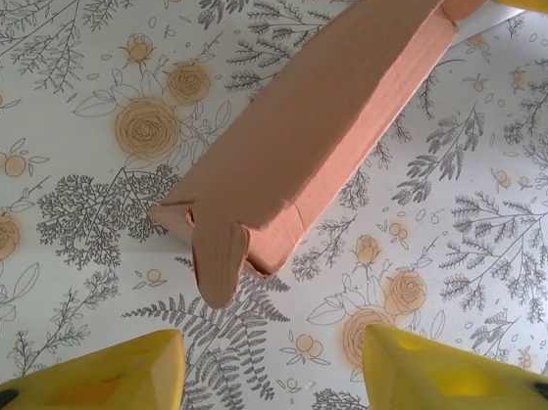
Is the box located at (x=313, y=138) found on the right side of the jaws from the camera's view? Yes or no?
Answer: Yes.
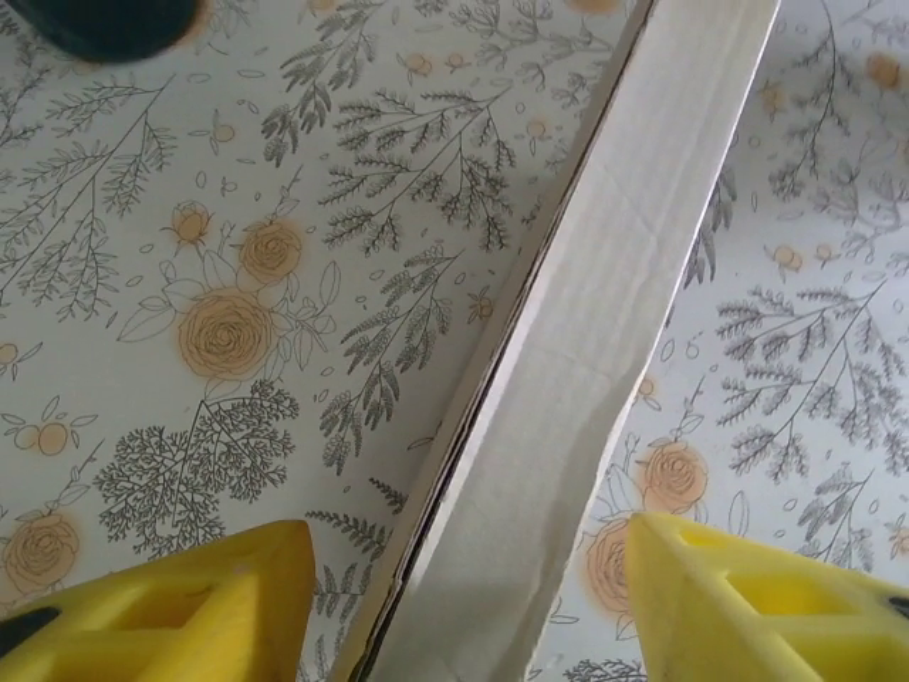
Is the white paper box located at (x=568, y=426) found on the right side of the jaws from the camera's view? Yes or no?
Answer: Yes.
